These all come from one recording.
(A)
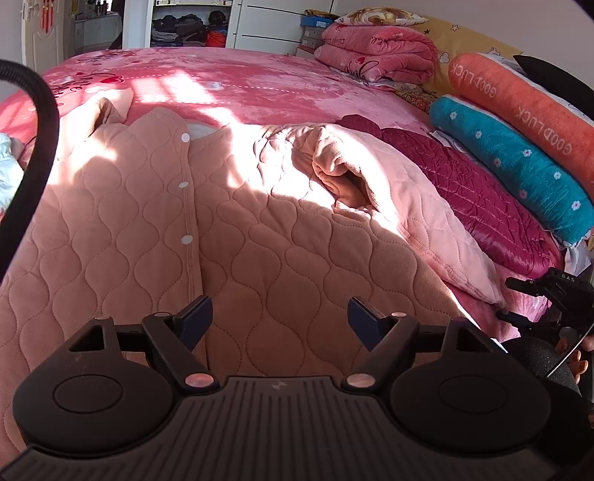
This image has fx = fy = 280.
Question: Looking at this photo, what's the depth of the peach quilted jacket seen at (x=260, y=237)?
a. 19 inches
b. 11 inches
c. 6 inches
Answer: b

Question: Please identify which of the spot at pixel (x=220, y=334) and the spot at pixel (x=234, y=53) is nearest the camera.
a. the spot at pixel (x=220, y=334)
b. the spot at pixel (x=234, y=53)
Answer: a

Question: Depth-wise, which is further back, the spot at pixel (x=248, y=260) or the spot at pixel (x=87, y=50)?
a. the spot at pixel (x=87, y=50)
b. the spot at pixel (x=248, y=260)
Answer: a

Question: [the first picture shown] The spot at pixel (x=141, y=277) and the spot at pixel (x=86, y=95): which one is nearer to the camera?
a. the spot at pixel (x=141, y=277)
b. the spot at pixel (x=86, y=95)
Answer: a

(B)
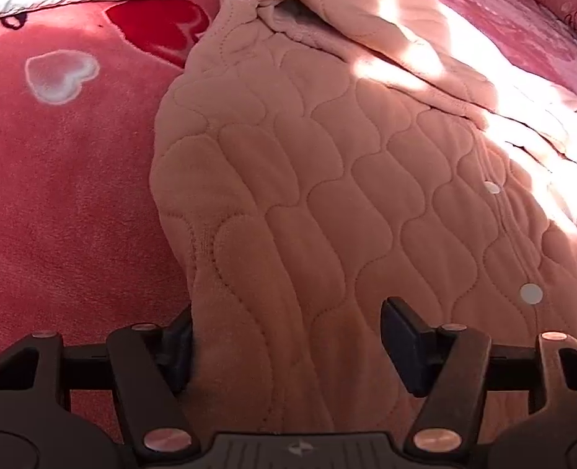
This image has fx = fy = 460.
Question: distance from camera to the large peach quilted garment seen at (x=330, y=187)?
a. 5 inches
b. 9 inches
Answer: b

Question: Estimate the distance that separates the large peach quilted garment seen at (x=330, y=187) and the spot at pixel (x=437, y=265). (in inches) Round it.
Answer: 3 inches

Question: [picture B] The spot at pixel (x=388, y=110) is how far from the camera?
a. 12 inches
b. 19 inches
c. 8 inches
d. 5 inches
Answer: a

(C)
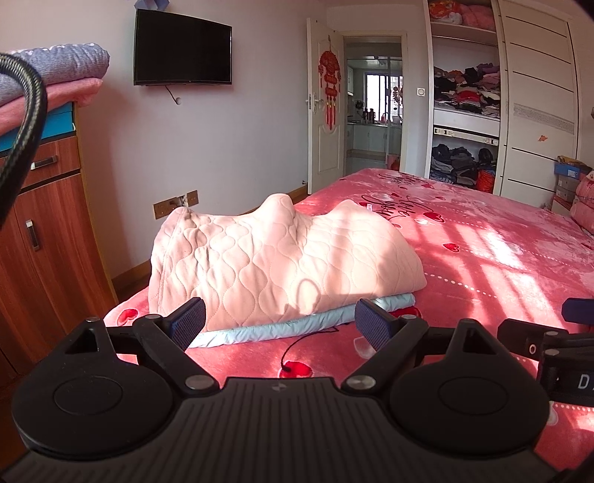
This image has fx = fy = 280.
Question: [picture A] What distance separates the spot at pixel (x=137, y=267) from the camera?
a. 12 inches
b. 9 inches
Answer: b

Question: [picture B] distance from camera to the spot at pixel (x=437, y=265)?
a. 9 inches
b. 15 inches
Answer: a

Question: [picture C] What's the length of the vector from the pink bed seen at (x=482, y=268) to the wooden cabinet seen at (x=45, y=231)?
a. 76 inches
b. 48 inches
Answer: b

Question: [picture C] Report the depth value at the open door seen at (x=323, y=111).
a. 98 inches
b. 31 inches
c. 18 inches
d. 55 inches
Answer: a

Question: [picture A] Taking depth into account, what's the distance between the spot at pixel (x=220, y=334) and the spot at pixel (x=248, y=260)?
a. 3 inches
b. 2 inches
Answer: a

